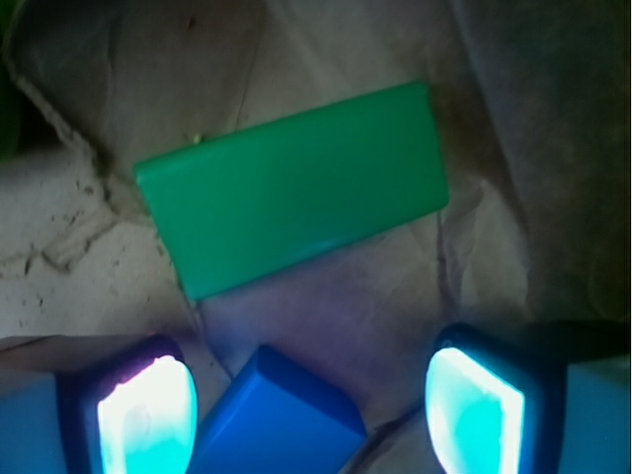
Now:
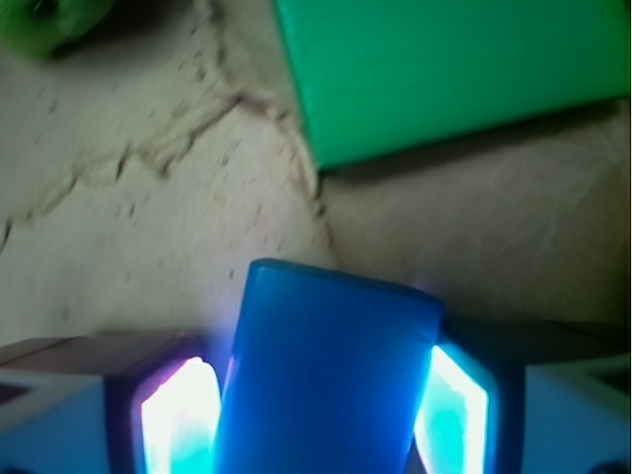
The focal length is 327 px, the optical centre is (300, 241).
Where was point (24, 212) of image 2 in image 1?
out of view
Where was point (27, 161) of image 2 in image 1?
out of view
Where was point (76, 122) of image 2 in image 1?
out of view
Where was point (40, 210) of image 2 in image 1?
out of view
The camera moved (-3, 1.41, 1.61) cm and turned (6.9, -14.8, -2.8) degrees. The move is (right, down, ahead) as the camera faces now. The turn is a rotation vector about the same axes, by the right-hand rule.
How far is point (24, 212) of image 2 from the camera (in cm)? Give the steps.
In image 1: out of view, so can't triangulate
Depth ≈ 7.3 cm
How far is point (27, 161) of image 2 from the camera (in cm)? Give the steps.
In image 1: out of view, so can't triangulate
Depth ≈ 7.4 cm
